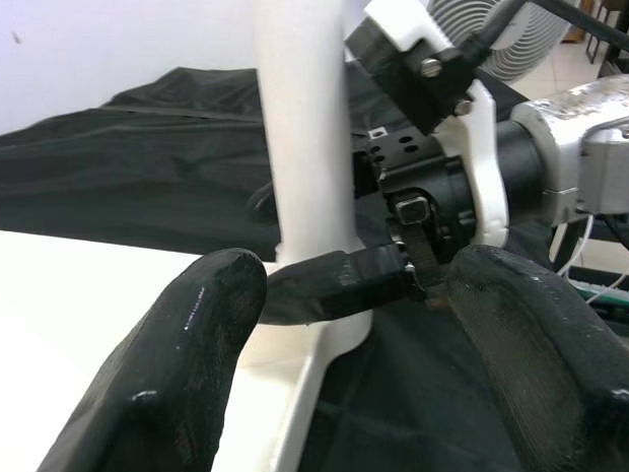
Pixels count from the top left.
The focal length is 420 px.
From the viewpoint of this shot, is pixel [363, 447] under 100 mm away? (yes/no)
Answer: no
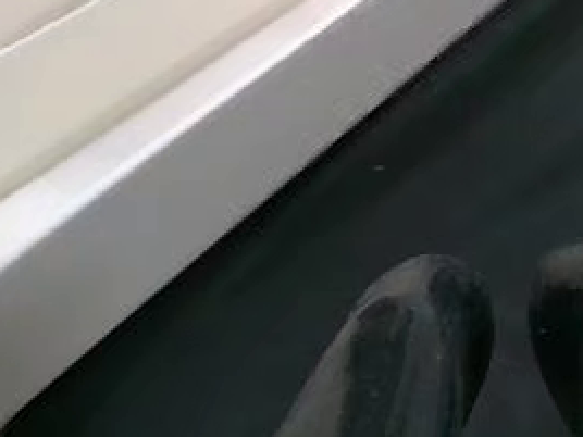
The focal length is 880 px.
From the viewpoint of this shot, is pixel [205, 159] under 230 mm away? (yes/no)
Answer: yes
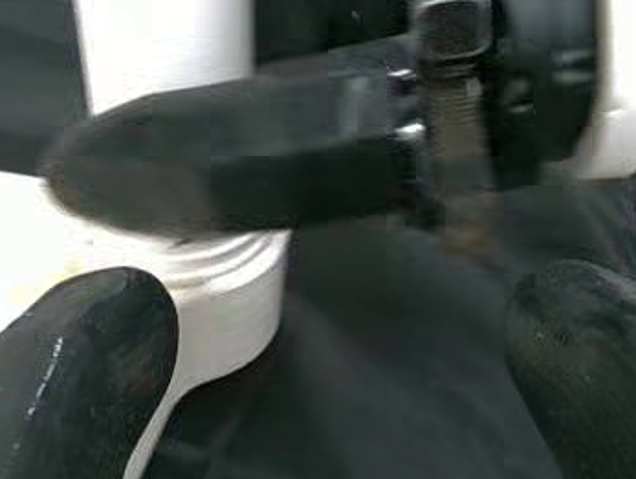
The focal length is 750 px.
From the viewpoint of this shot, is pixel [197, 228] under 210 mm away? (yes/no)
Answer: yes
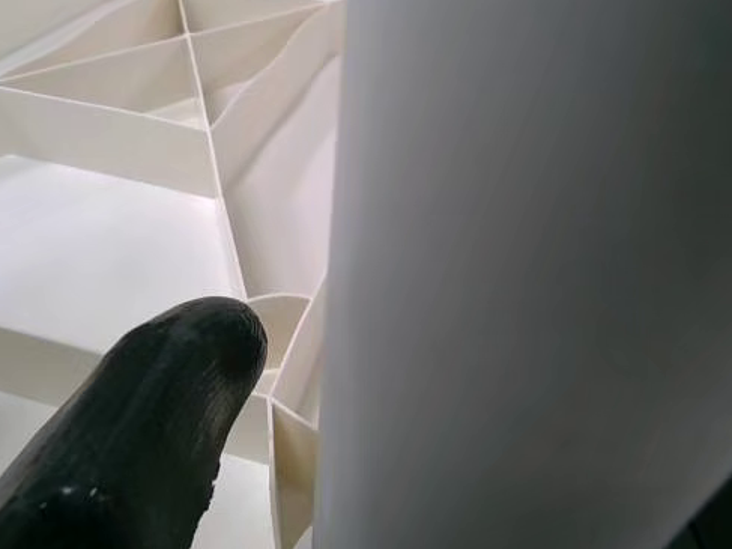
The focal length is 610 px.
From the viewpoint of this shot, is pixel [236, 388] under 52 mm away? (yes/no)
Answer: no
